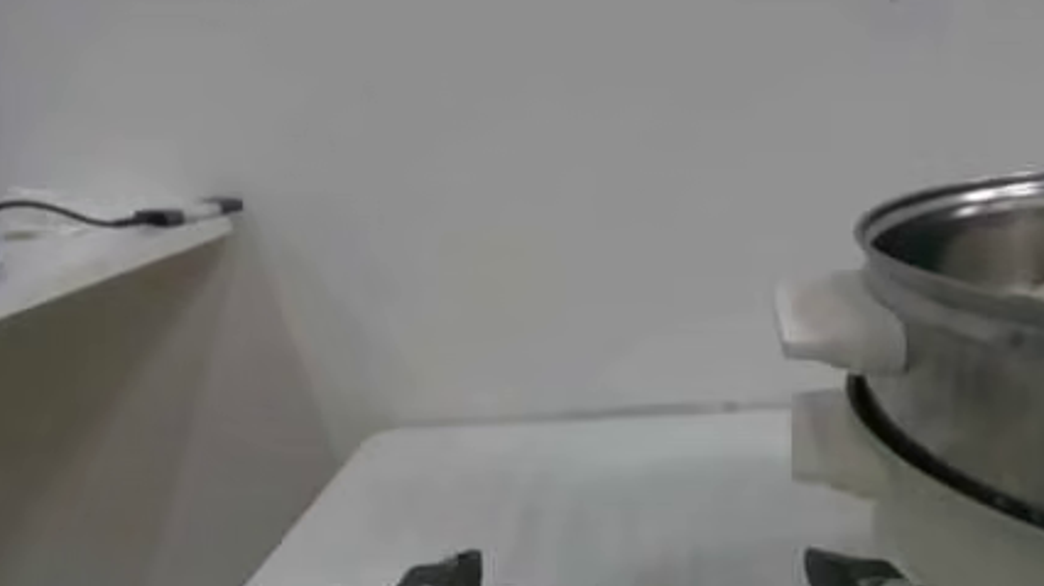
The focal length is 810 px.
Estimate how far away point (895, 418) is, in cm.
31.3
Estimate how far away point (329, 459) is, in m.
0.77
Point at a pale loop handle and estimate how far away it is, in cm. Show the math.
Pixel: (844, 332)
Opposite edges: (778, 322), (900, 322)
Size in the image = 900 - 778 = 122 px
True size ≈ 4.9 cm
Depth = focal length × true size / size in the image = 810 × 4.9 / 122 = 32.5 cm
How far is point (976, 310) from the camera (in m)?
0.25
